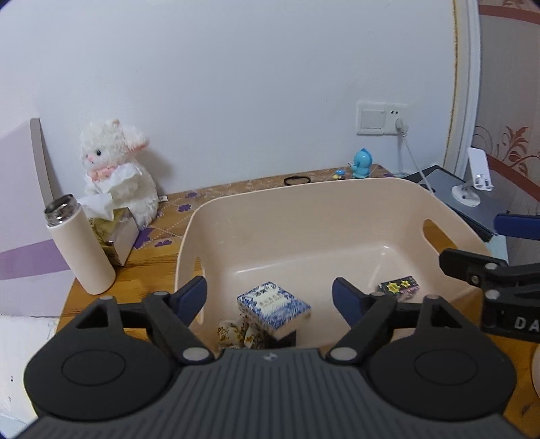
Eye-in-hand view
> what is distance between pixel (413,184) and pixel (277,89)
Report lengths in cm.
Taking depth into account, pixel (413,184) and pixel (277,89) are 36.0 cm apart.
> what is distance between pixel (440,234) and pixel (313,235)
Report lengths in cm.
Taking depth into account, pixel (440,234) and pixel (313,235) are 25.9 cm apart.
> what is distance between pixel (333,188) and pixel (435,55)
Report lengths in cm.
Taking depth into account, pixel (333,188) and pixel (435,55) are 63.3 cm apart.
